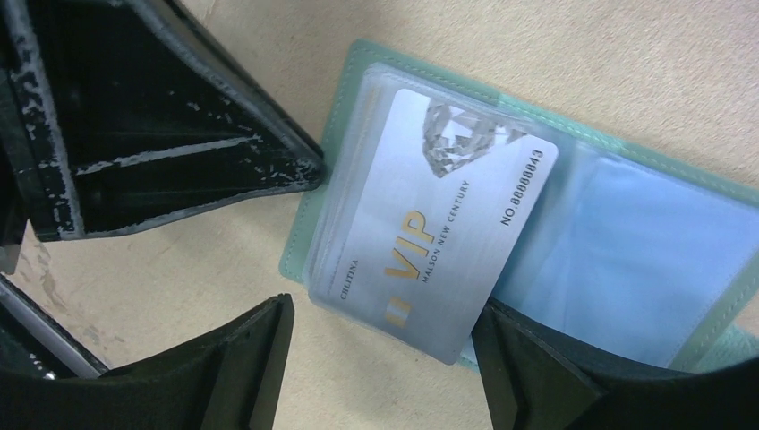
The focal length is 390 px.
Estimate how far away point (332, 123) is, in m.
0.158
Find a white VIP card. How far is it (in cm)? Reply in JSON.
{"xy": [459, 169], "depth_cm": 12.7}
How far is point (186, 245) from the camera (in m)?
0.191
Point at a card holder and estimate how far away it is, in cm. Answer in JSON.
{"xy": [631, 270], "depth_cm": 13.8}
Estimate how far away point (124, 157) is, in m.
0.105
